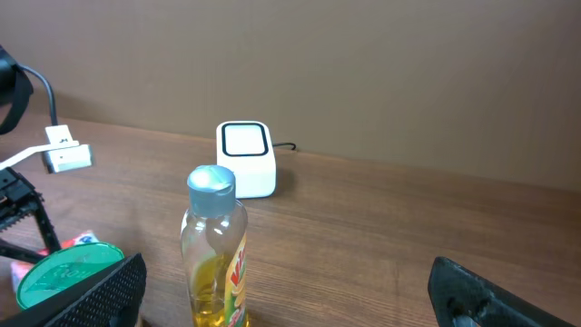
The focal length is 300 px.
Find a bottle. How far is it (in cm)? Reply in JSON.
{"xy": [216, 218], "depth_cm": 19.5}
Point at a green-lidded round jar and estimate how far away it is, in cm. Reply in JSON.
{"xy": [75, 262], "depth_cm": 22.0}
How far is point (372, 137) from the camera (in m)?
0.602
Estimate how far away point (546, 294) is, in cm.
32.9
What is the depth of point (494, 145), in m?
0.558
